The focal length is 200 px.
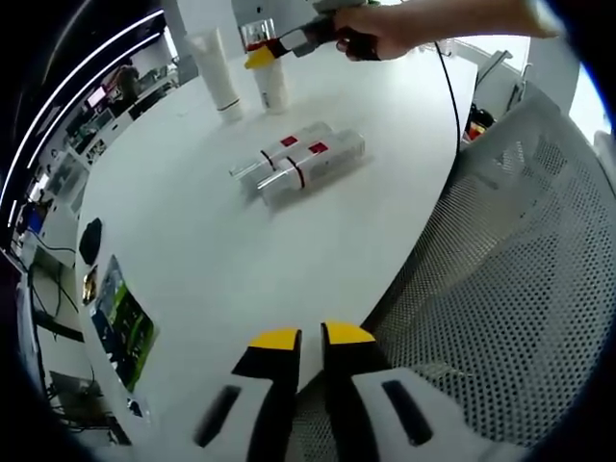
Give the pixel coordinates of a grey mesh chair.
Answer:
(500, 289)

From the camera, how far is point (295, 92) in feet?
1.11

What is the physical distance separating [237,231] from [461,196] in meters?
0.24

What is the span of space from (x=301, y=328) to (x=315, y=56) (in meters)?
0.80

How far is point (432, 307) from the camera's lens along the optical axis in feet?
0.43

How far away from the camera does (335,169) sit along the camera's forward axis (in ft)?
0.70

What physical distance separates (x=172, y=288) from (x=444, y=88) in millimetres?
677

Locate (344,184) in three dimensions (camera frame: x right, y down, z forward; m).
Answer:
(0.033, -0.048, 0.202)

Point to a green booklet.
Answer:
(124, 322)

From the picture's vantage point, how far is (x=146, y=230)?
0.21 m

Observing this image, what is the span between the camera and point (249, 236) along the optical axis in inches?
7.28

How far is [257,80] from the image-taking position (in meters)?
0.24

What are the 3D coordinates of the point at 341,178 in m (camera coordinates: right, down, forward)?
(0.031, -0.055, 0.207)

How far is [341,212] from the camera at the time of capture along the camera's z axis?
18.6cm

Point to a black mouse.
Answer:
(91, 239)

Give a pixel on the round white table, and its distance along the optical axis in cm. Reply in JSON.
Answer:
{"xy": [212, 250], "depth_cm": 18.2}

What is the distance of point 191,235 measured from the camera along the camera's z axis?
195mm

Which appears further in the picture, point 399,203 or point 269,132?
point 269,132

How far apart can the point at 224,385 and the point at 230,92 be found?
370mm

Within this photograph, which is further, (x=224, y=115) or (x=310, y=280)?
(x=224, y=115)

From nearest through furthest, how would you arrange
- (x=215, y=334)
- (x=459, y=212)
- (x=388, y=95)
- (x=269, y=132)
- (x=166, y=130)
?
(x=215, y=334), (x=459, y=212), (x=269, y=132), (x=388, y=95), (x=166, y=130)
